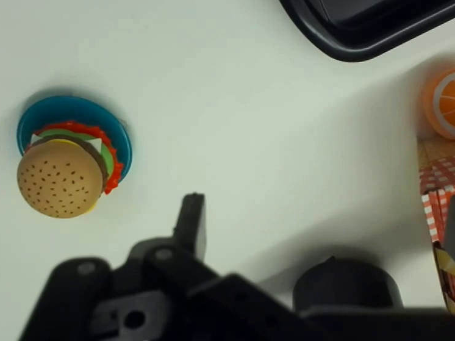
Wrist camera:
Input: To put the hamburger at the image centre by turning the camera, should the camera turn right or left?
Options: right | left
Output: left
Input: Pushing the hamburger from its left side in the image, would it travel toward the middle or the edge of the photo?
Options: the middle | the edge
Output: the middle
